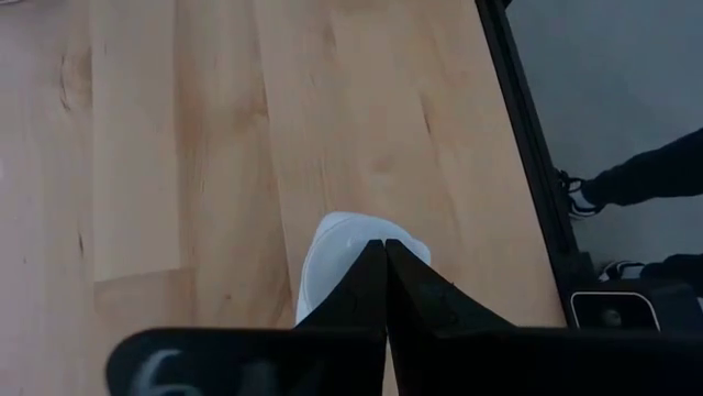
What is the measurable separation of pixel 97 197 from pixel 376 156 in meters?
0.117

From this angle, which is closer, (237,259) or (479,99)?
(237,259)

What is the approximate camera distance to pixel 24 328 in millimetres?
134

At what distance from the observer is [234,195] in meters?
0.150

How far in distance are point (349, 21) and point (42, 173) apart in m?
0.145

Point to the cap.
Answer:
(331, 255)

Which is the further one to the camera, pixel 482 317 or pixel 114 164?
pixel 114 164

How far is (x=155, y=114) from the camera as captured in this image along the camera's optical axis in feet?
0.491

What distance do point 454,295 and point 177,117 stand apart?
13.5cm

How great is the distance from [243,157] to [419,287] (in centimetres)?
10.5

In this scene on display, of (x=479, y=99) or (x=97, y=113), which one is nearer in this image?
(x=97, y=113)

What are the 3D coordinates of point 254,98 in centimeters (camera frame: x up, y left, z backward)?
(4.5, 4.4, -15.6)

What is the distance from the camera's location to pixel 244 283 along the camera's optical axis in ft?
0.478

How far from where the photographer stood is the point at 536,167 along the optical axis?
0.550 ft

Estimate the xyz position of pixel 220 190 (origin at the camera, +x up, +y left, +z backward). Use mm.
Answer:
(4, 56, -149)

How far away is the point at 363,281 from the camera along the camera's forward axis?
0.257 feet

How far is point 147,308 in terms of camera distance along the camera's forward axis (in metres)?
0.140

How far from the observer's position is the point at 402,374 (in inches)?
3.19
